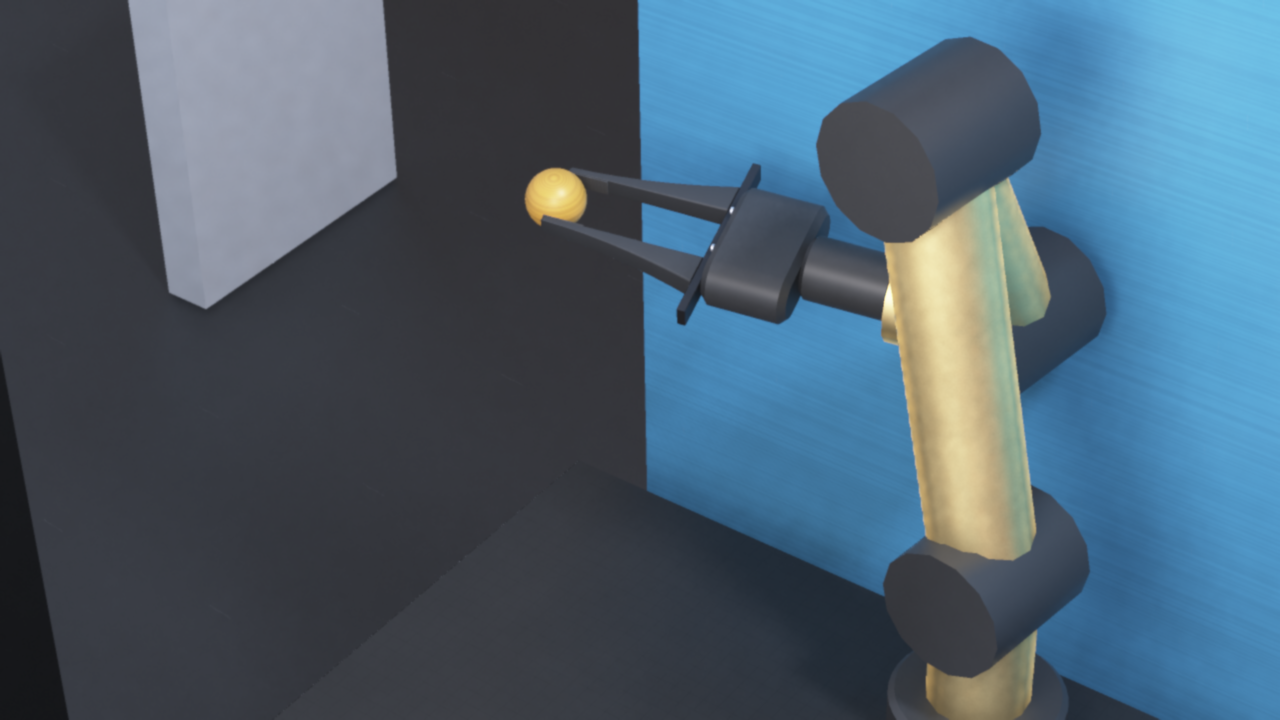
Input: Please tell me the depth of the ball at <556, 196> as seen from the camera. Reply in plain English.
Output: Seen from the camera, the ball at <556, 196> lies at a depth of 1.81m.
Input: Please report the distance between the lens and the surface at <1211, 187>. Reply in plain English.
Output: The estimated depth of the surface at <1211, 187> from the camera is 1.68m.
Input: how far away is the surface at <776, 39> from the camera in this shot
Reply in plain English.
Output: The distance from the camera to the surface at <776, 39> is 1.83m.
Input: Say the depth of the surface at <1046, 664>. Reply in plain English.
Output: The surface at <1046, 664> has a depth from the camera of 1.78m.
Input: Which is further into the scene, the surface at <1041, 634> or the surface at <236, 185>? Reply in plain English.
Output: Comparing the surface at <1041, 634> with the surface at <236, 185>, the object at greater depth is the surface at <236, 185>.
